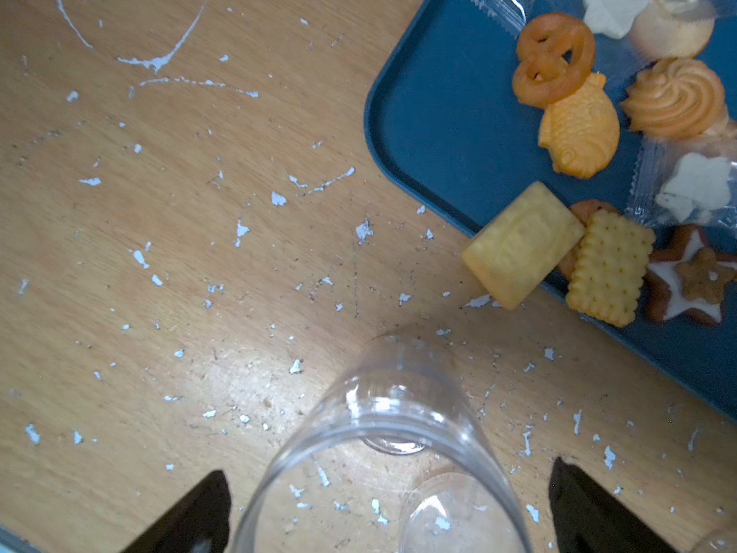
> Calculate the gripper-frame translation, excluding approach, that aligns the gripper with the blue tray at (447, 125). Reply in plain English.
In its own frame, the gripper should go toward the blue tray at (447, 125) by 1.2 inches to the right and 3.2 inches up.
> If I wanted my jaws lined up with the cookies at (576, 130), how far would I slide sideways? Reply in plain English.
In the left-right direction, the cookies at (576, 130) are displaced from the claw by 3.6 inches to the right.
> Along the direction of approach, how far does the blue tray at (447, 125) lie ahead of the tips? Reply in plain English.
For the fingertips to be even with the blue tray at (447, 125), the arm must advance 5.4 inches.
